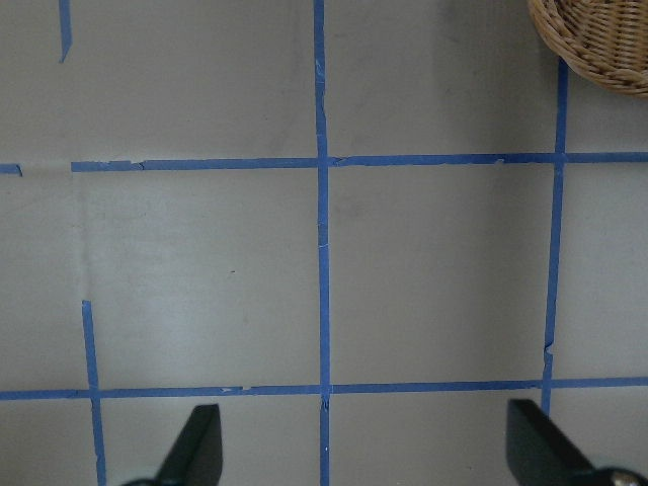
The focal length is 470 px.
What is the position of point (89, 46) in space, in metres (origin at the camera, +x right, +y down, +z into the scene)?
(-0.223, -0.188, 0.444)

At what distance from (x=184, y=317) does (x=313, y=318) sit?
0.433 ft

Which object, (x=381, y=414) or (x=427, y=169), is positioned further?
(x=381, y=414)

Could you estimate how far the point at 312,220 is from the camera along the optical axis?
0.471 meters

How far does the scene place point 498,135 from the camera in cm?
46.1

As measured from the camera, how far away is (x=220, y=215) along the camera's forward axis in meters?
0.468

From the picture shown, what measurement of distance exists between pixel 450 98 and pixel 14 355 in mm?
513

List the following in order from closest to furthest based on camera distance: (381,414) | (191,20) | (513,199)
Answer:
(191,20), (513,199), (381,414)

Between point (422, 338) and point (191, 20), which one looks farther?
point (422, 338)

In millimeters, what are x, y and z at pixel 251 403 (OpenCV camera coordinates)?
(-78, 168, 498)

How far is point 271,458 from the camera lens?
0.507 m

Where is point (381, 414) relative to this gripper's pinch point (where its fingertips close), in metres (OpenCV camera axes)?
(0.048, 0.124, 0.341)

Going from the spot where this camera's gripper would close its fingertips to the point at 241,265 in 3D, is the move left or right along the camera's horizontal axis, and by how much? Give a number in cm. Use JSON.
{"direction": "left", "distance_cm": 9.7}

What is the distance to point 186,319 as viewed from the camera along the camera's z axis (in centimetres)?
48.3

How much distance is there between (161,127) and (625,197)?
466mm

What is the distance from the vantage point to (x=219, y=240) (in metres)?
0.472

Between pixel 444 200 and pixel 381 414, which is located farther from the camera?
pixel 381 414

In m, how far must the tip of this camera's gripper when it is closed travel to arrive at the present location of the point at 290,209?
0.325

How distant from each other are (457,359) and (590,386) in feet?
0.486

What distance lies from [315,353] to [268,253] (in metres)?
0.116

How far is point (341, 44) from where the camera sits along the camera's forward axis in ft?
1.464

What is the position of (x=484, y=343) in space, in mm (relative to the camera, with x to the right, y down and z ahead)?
(167, 104, 492)

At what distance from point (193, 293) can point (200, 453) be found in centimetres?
36.9

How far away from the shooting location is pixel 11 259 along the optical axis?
1.544ft

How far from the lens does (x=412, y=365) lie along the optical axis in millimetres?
494

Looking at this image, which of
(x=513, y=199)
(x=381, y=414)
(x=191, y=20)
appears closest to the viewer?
(x=191, y=20)

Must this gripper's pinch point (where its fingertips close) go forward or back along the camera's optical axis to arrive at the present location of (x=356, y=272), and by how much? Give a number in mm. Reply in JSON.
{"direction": "forward", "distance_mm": 319}
